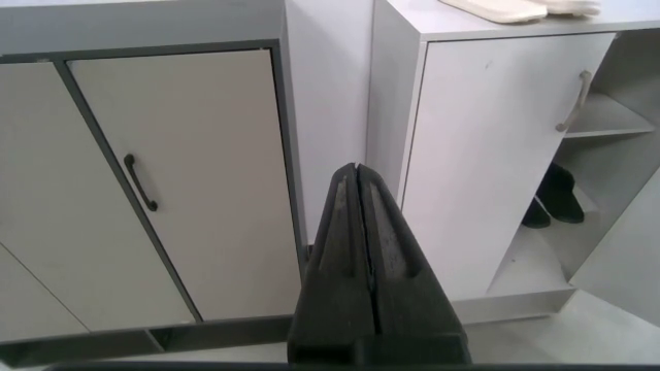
how far past point (x=64, y=209) is point (x=238, y=307), depth-wise
=> 16.8cm
Is point (x=566, y=237) or is point (x=414, y=129) the farther one from the camera?
=> Point (x=566, y=237)
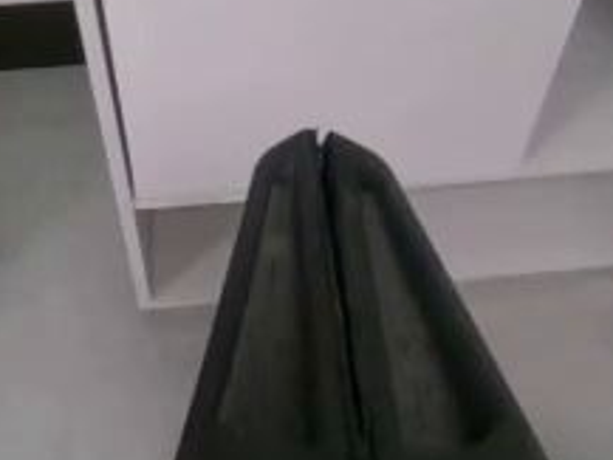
how far past point (x=320, y=60) is point (x=509, y=162), depth-wise
=> 8.5cm
